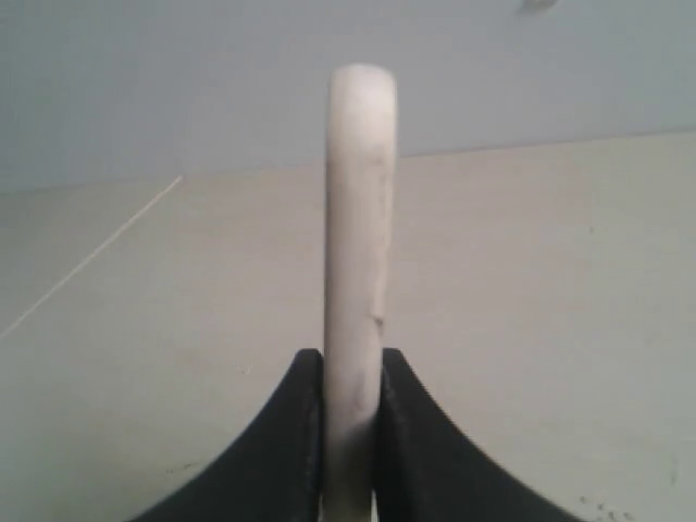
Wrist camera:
Which is the more distant of the spot at (x=134, y=487) and the spot at (x=492, y=449)? spot at (x=134, y=487)
Which is the more distant of the spot at (x=263, y=239) and the spot at (x=133, y=405)? spot at (x=263, y=239)
Which is the more distant of the spot at (x=146, y=200) and the spot at (x=86, y=500)? spot at (x=146, y=200)
